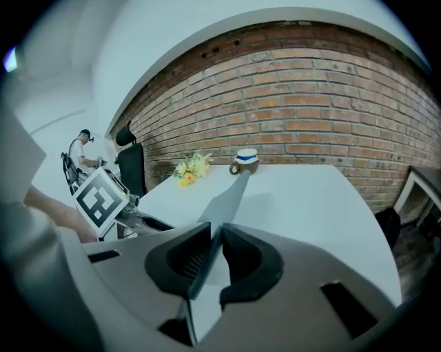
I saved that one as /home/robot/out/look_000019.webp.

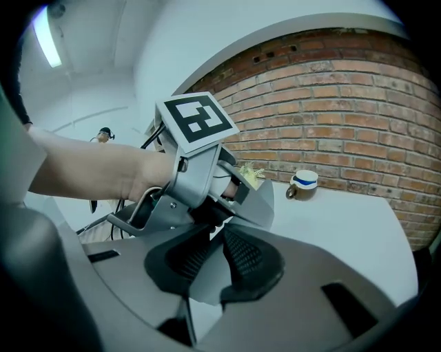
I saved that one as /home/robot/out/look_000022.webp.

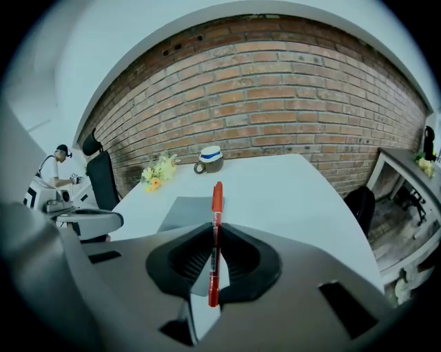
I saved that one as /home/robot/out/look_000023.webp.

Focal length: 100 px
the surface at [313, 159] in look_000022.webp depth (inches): 15.3
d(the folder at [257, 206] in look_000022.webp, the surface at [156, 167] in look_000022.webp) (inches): 5.1
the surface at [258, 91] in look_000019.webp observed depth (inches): 15.9
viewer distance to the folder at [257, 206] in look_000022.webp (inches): 4.9
